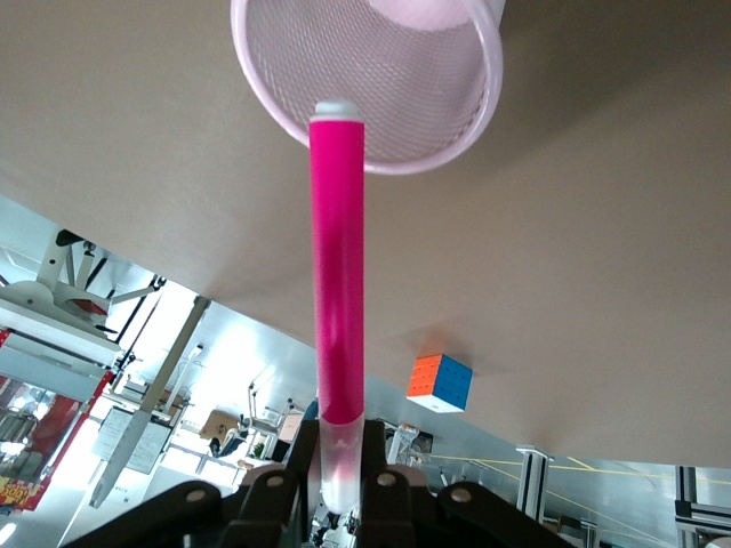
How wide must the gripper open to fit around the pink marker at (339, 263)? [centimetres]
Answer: 1.3 centimetres
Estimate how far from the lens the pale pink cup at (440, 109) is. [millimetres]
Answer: 174 millimetres
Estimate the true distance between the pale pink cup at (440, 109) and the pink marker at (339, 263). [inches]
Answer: 3.7 inches
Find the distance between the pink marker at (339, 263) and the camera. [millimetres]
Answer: 116 millimetres
